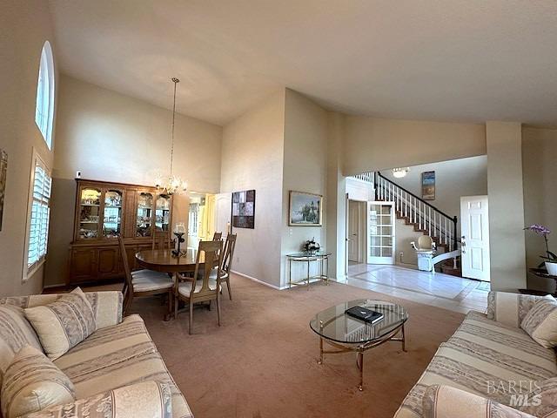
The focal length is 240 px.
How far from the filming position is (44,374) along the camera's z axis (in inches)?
37.4

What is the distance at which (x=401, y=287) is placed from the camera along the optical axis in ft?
16.3

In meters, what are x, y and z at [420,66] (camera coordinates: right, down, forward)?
(1.67, -1.67, 2.87)

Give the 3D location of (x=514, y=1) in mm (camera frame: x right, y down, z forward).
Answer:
(1750, -1537, 1808)

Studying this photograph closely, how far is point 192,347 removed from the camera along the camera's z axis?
2.52m

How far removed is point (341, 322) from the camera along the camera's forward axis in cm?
226

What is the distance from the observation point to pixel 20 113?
7.24ft

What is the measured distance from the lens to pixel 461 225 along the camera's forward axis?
5.89 meters

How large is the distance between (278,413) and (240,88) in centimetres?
495

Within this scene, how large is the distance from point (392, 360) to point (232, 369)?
1504 mm

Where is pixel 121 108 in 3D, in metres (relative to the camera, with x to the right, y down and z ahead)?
(-3.38, -2.16, 5.25)

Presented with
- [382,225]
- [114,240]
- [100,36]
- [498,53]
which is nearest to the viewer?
[498,53]

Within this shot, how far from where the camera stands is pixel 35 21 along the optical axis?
2.46m

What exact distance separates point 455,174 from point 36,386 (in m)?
9.37

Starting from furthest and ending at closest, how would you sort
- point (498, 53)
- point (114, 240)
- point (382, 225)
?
point (382, 225) → point (114, 240) → point (498, 53)

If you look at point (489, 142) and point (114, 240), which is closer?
point (489, 142)

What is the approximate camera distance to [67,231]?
4.63 m

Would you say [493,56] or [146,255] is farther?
[146,255]

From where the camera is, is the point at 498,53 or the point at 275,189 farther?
the point at 275,189

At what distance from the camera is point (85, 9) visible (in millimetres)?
3039

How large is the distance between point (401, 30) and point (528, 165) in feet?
10.5

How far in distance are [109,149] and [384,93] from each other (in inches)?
211

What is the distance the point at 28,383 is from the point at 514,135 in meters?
5.38
